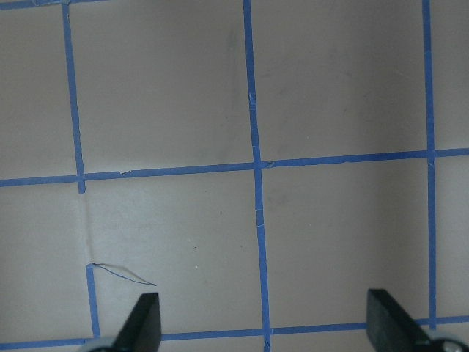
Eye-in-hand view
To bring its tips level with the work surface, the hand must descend 31.7 cm.
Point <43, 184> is 0.0 cm above the work surface.
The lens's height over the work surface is 47.1 cm.
